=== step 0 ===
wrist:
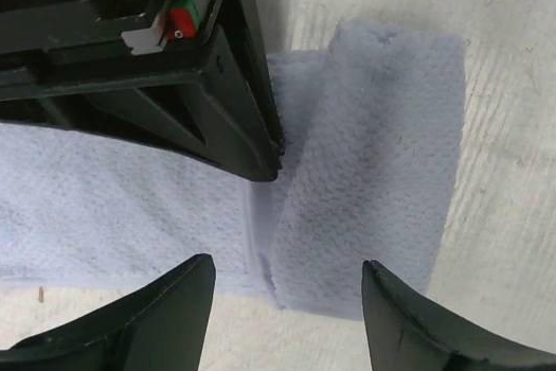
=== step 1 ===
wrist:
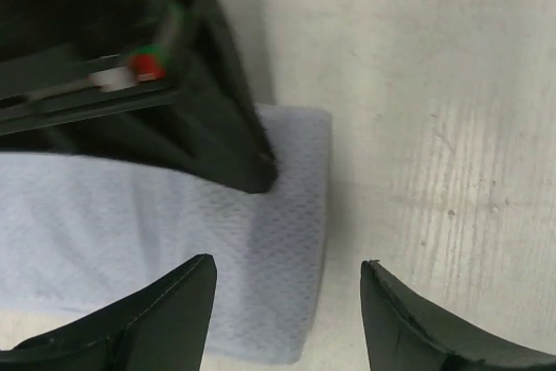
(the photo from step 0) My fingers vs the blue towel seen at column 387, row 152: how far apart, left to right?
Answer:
Right 40 mm.
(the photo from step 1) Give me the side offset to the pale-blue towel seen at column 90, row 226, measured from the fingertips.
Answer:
Left 112 mm.
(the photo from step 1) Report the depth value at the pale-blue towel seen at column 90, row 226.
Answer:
Approx. 229 mm.
